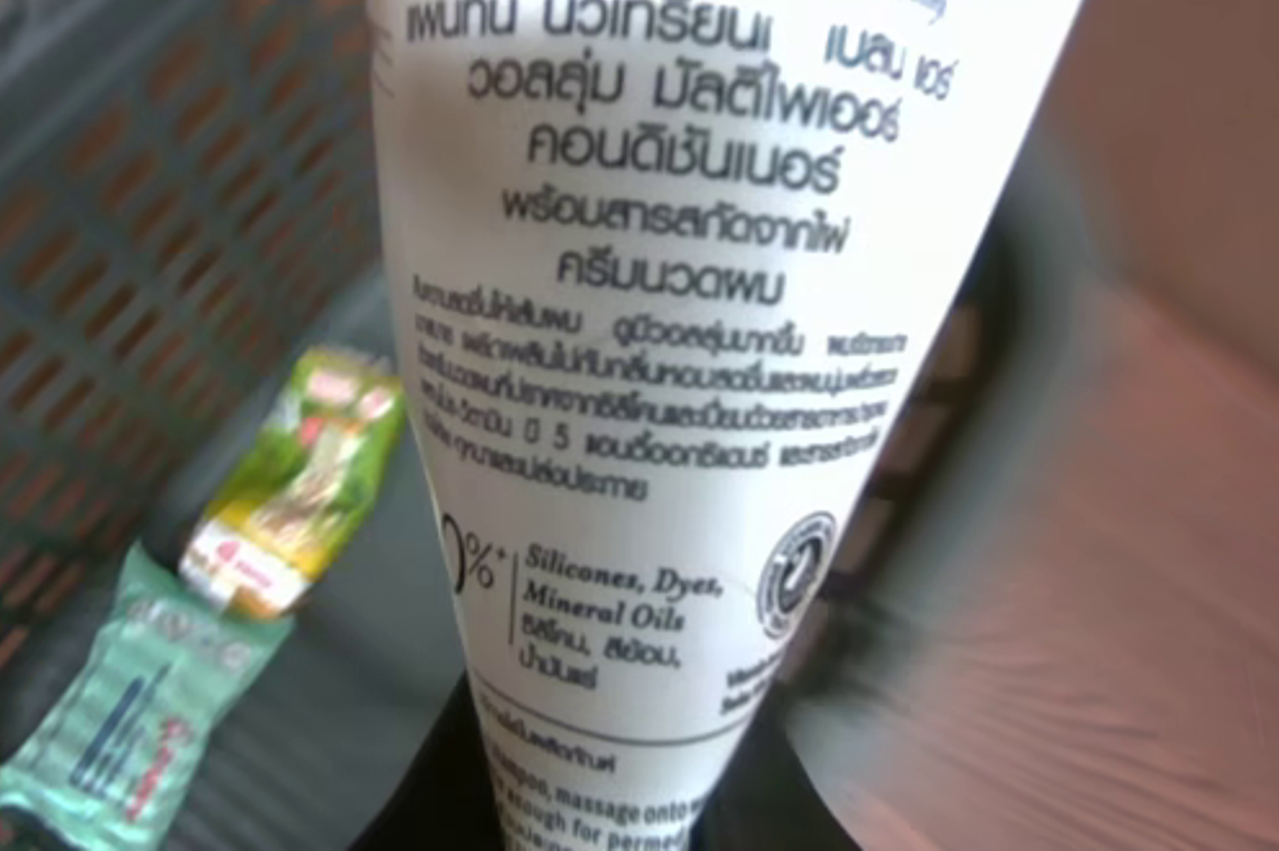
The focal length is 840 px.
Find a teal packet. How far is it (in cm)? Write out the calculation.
Pixel: (101, 772)
Edge pixels: (75, 680), (200, 757)
Apparent size = sqrt((200 - 75)^2 + (757 - 680)^2) = 147 px
Actual size: about 6.6 cm
Distance from the camera = focal length * actual size / apparent size = 840 * 6.6 / 147 = 37.7 cm
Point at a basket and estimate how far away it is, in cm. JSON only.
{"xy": [68, 254], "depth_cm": 28.2}
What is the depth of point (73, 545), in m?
0.377
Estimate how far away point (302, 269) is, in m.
0.411
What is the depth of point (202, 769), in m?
0.393
